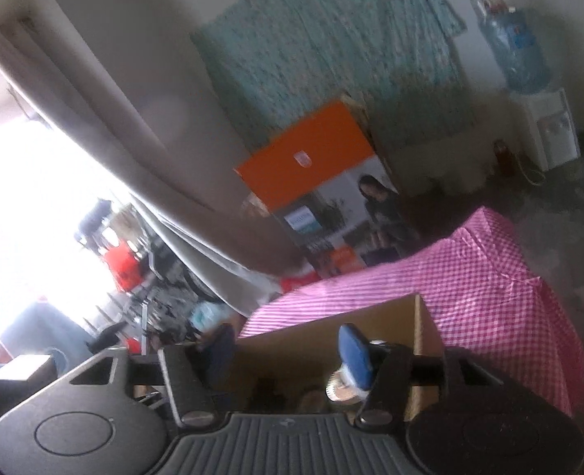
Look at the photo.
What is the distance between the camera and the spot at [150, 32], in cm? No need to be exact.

129 cm.

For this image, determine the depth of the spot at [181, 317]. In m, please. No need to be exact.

Roughly 1.77 m from the viewpoint.

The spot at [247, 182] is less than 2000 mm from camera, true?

yes

